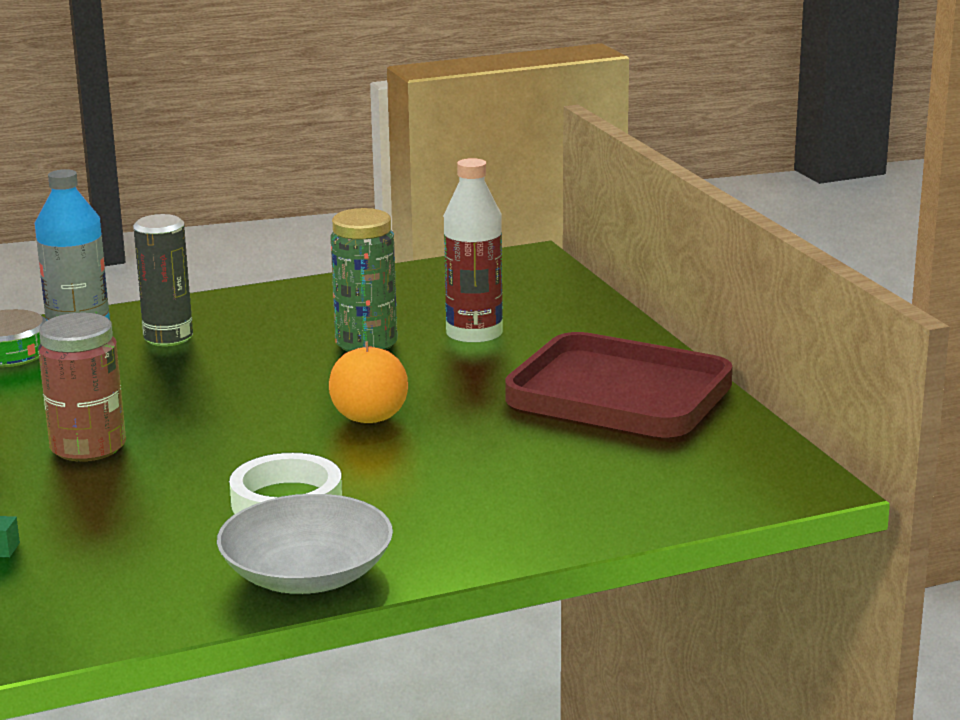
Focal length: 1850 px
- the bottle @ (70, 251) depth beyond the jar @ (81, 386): 0.9 ft
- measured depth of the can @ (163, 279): 6.4 ft
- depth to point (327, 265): 14.7 ft
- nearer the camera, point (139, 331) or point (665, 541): point (665, 541)
